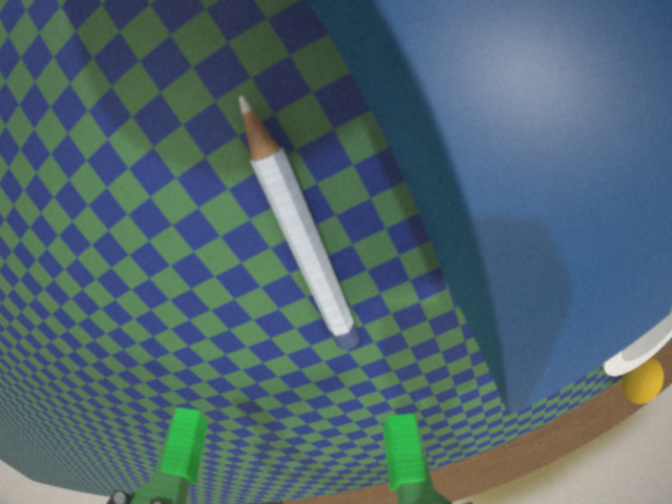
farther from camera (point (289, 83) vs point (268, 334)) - point (268, 334)
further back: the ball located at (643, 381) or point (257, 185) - the ball located at (643, 381)
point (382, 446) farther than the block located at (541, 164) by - 16.3 centimeters
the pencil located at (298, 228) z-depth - 9.4 centimeters
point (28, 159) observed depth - 7.9 centimeters
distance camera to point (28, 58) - 6.1 centimeters
